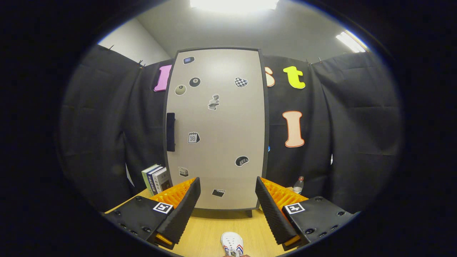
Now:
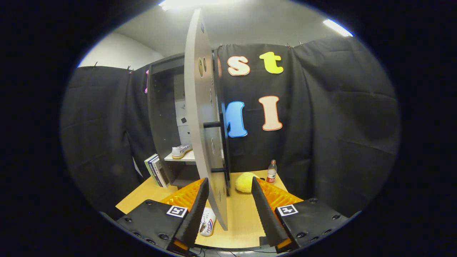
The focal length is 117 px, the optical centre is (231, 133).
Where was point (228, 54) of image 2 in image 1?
hidden
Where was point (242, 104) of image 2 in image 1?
hidden
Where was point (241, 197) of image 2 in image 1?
hidden
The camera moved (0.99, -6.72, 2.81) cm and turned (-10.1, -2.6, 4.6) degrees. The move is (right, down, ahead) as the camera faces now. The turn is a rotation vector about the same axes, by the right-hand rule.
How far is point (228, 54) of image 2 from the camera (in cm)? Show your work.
Same point in image 1: hidden, so can't triangulate
Estimated depth: about 79.8 cm
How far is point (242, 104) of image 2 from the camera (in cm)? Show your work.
Same point in image 1: hidden, so can't triangulate
Estimated depth: about 89.6 cm
